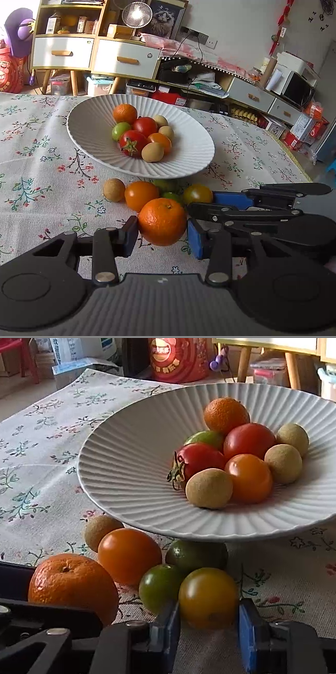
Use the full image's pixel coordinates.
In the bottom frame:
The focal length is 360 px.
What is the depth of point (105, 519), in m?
0.214
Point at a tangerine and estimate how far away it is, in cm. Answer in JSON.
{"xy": [74, 587], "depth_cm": 13.8}
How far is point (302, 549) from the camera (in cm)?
20.8
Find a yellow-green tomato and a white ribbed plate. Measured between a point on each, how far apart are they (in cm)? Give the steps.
Yellow-green tomato: at (208, 597), depth ≈ 14.4 cm
White ribbed plate: at (124, 472), depth ≈ 24.0 cm
Offset across the image ≈ 8.7 cm
Depth offset = 24.0 - 14.4 = 9.6 cm
Distance = √(offset across the image² + depth offset²) = √(8.7² + 9.6²) = 13.0 cm
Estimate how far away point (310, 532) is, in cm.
21.9
